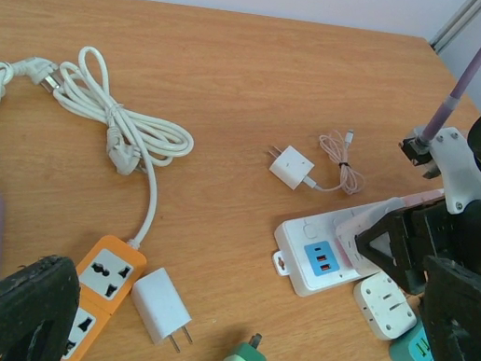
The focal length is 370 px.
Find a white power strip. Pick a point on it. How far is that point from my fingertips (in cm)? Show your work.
Where the fingertips would meet: pixel (247, 278), depth: about 9.5 cm
White power strip: pixel (310, 256), depth: about 38.9 cm
Forward = object depth - fingertip depth = 38.9 - 9.5 = 29.4 cm
Right of the fingertips: about 7.0 cm
Down from the fingertips: about 8.1 cm
Straight-line distance = sqrt(forward^2 + right^2 + down^2) = sqrt(29.4^2 + 7.0^2 + 8.1^2) = 31.3 cm
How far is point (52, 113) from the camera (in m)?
0.419
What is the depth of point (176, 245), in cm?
37.9
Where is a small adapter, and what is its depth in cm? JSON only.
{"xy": [159, 305], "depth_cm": 29.7}
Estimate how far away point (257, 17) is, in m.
0.673
